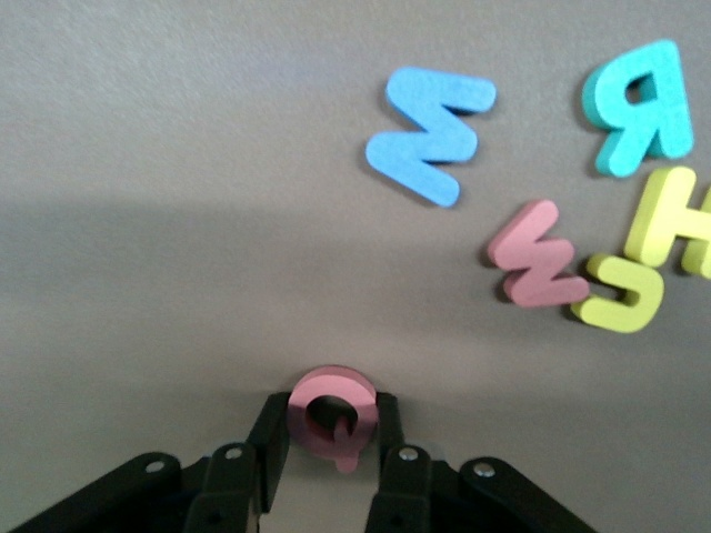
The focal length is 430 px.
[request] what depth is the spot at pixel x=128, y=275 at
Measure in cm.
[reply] ~15 cm.
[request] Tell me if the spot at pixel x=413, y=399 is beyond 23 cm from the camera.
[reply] No.
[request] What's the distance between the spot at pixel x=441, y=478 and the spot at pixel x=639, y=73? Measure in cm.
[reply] ~13 cm.
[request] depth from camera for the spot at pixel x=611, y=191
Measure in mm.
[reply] ~139 mm.
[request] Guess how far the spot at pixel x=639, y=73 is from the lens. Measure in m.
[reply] ~0.12 m.
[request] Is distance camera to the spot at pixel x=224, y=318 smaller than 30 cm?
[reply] Yes.
